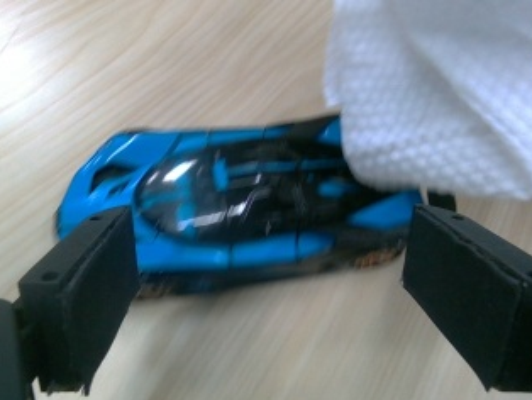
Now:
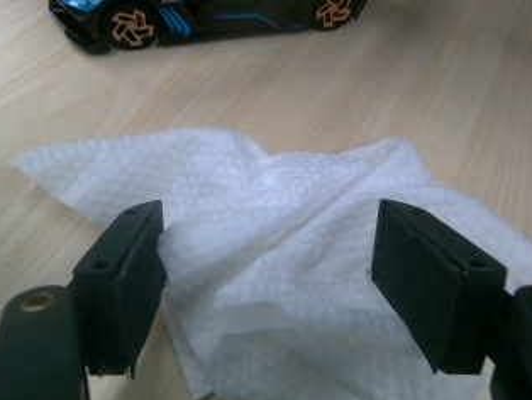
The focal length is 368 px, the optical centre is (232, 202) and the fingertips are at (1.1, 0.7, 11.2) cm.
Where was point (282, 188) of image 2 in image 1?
out of view
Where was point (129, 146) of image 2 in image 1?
out of view
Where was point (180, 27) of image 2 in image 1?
[200, 286]
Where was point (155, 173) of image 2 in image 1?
out of view
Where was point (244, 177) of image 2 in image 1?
out of view
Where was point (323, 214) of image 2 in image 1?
out of view
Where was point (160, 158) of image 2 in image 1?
out of view
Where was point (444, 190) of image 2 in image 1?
out of view
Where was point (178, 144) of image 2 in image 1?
out of view
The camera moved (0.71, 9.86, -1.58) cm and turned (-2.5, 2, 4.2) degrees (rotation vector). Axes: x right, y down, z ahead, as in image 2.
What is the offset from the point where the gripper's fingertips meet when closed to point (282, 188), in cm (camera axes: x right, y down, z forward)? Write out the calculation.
Same point in image 1: out of view, so can't triangulate
Depth by eye ≈ 10.5 cm
Right of the camera = (x - centre x) × depth / focal length = (282 - 232) × 10.5 / 368 = 1.4 cm
Down from the camera = (y - centre y) × depth / focal length = (188 - 202) × 10.5 / 368 = -0.4 cm
Offset = (right, down, depth) - fingertips = (1.4, -0.4, 10.5) - (1.1, 0.7, 11.2) = (0.3, -1.1, -0.7) cm
Between the fingers? maybe
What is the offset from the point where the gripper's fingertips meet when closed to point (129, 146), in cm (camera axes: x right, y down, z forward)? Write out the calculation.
Same point in image 1: out of view, so can't triangulate
Depth by eye ≈ 10.4 cm
Right of the camera = (x - centre x) × depth / focal length = (129 - 232) × 10.4 / 368 = -2.9 cm
Down from the camera = (y - centre y) × depth / focal length = (146 - 202) × 10.4 / 368 = -1.6 cm
Offset = (right, down, depth) - fingertips = (-2.9, -1.6, 10.4) - (1.1, 0.7, 11.2) = (-4.0, -2.3, -0.8) cm
Between the fingers? no
